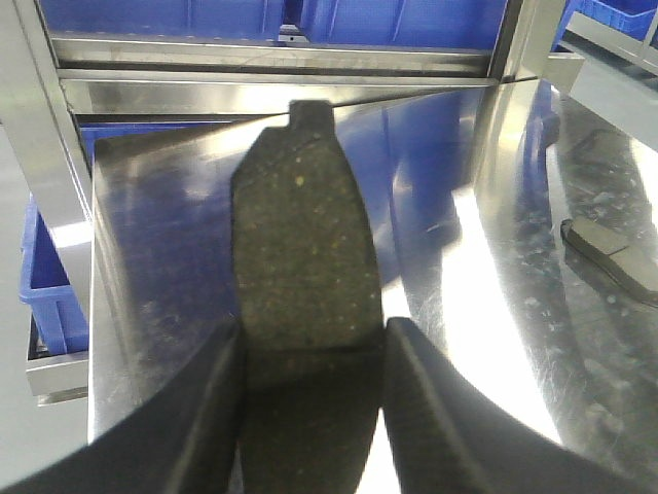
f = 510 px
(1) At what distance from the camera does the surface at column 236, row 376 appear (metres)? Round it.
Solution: The surface at column 236, row 376 sits about 0.10 metres away.
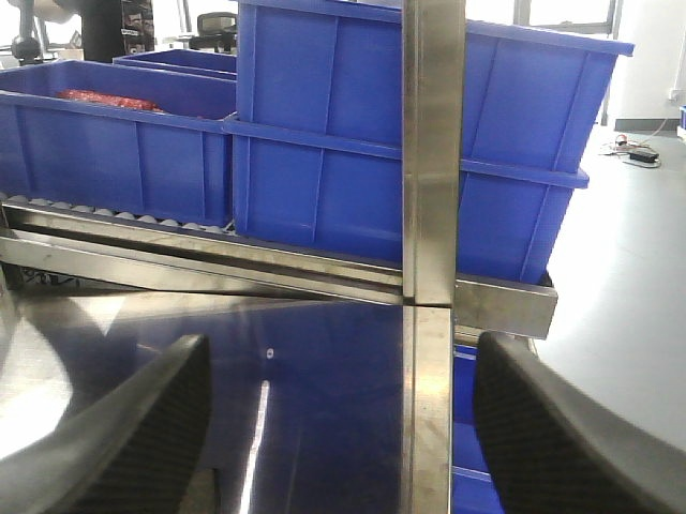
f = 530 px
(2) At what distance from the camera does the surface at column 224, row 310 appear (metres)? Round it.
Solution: The surface at column 224, row 310 sits about 0.68 metres away.
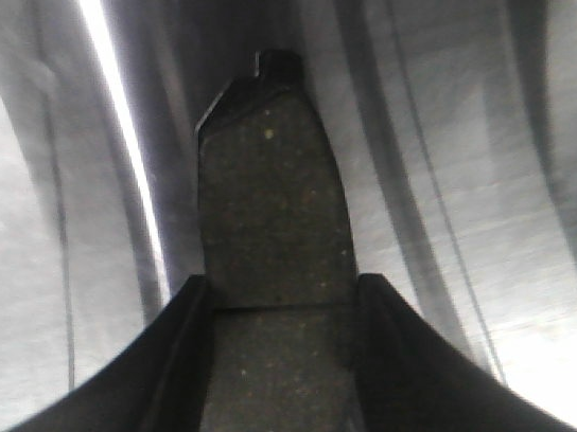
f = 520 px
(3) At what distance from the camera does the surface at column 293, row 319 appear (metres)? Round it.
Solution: The surface at column 293, row 319 sits about 0.11 metres away.
